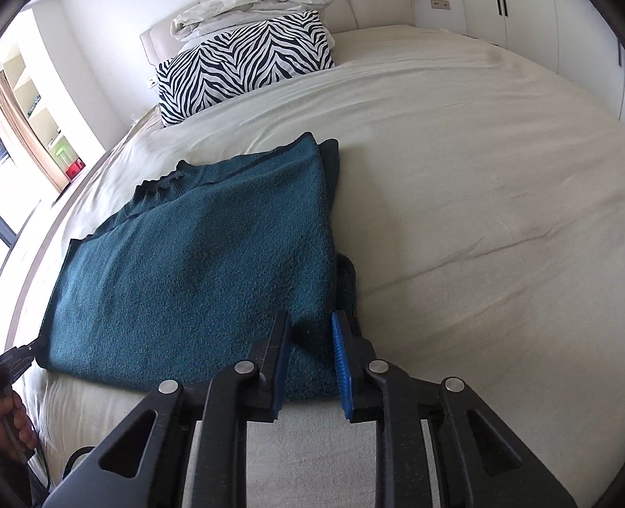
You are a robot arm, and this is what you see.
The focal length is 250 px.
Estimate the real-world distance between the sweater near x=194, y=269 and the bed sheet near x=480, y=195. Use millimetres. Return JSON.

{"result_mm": 227}

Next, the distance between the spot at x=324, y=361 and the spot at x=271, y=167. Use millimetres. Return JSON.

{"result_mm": 196}

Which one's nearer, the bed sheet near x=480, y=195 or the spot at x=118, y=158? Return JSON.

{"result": "bed sheet near x=480, y=195"}

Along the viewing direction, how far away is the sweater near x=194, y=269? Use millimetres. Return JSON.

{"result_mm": 180}

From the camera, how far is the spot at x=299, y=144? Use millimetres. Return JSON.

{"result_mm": 259}

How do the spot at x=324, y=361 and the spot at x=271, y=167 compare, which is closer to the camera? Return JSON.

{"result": "spot at x=324, y=361"}

